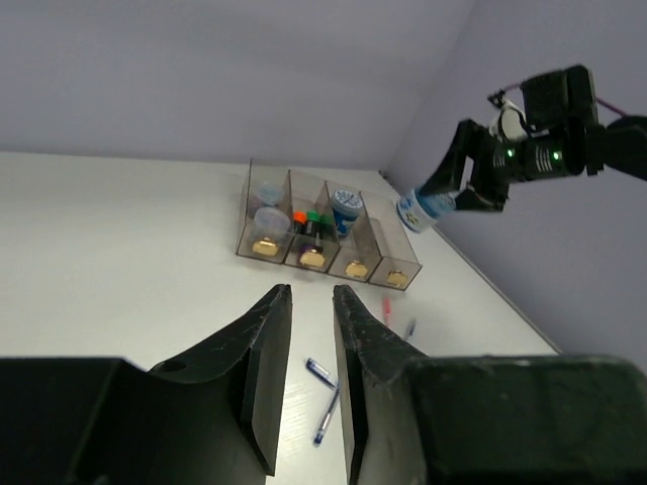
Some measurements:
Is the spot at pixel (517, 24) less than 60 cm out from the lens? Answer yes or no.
no
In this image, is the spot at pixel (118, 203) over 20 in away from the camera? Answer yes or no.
yes
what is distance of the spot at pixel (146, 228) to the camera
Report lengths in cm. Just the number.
59.7
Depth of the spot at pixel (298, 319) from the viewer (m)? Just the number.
0.578
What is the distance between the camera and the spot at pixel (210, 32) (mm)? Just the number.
655
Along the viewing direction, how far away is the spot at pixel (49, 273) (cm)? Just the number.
47.7
